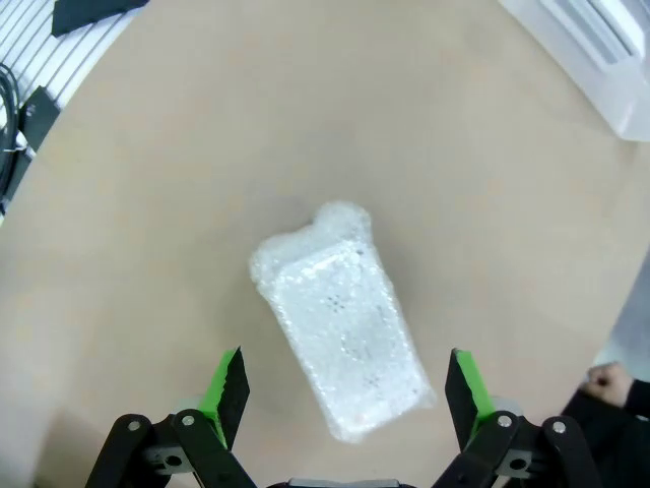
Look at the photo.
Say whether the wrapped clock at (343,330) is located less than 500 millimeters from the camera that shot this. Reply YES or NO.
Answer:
YES
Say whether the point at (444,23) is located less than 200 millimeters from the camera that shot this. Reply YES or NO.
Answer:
NO
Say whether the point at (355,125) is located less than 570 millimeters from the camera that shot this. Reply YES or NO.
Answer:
YES
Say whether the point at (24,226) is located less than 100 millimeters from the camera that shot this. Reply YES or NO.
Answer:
NO
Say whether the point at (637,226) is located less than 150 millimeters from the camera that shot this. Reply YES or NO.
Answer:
NO
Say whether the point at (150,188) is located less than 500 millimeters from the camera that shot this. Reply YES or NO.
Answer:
YES
